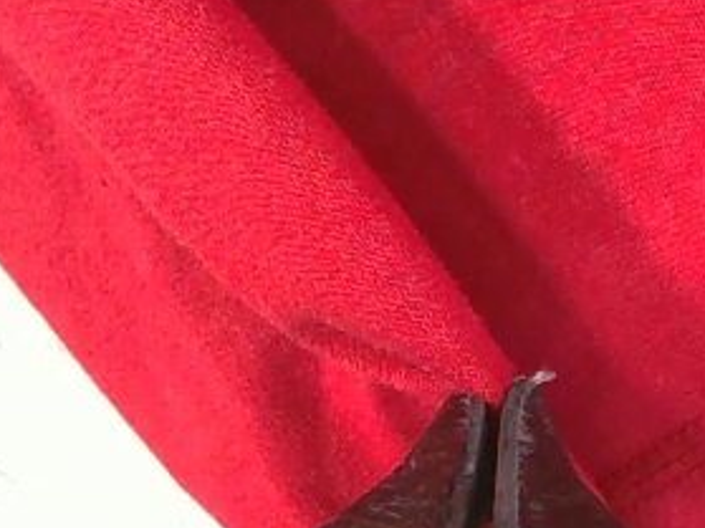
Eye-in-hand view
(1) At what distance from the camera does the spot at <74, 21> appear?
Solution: 15.9 centimetres.
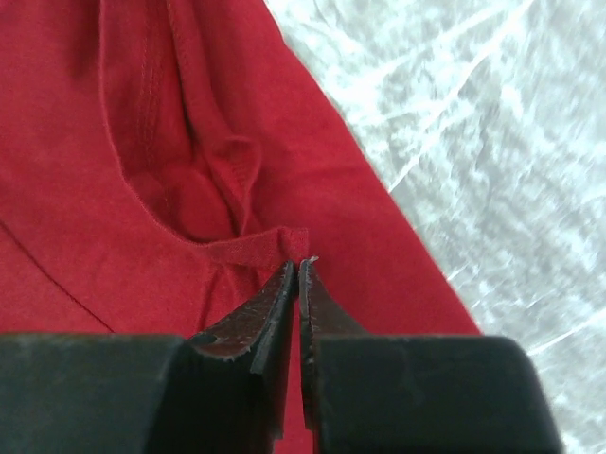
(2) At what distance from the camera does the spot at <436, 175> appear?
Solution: 20.9 centimetres.
